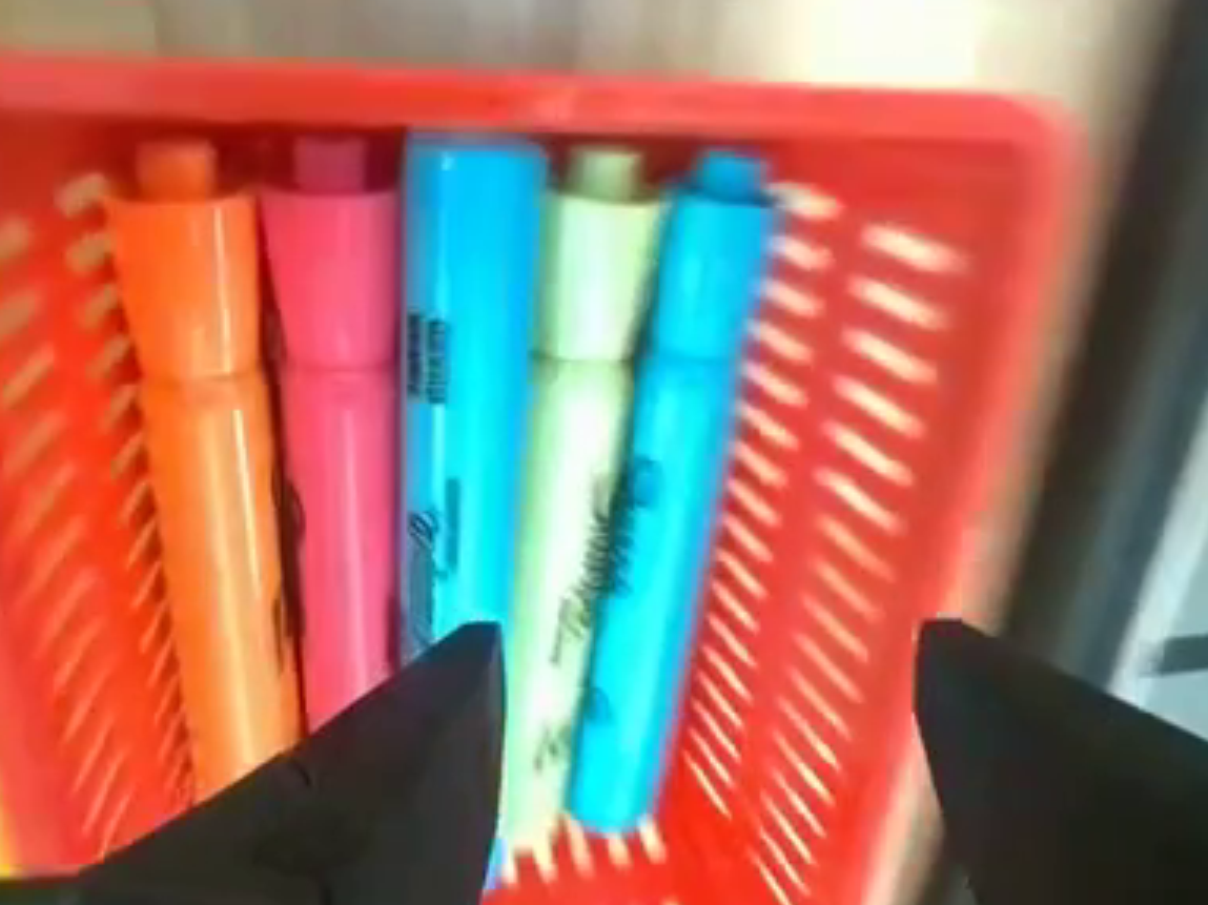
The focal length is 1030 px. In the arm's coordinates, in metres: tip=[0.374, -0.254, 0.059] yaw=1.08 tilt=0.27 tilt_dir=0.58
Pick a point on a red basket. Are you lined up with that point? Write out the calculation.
Red basket: at (985, 408)
Where the gripper would land: (607, 456)
Error right in the picture ≈ 0.037 m
Error up in the picture ≈ 0.018 m
Picture right, in the arm's axes = (cos(yaw), sin(yaw)) = (cos(1.08), sin(1.08)) = (0.471, 0.882)
Picture up, in the arm's axes = (-sin(yaw), cos(yaw)) = (-0.882, 0.471)
Move = error right * picture right + error up * picture up = 0.037 * (0.471, 0.882) + 0.018 * (-0.882, 0.471) = (0.002, 0.041) m
Target = tip + move = (0.374, -0.254) + (0.002, 0.041) = (0.376, -0.213) m
Distance to move = sqrt(0.002^2 + 0.041^2) = 0.041 m
Lined up (within 0.02 m)? 0.041 >= 0.02, so no
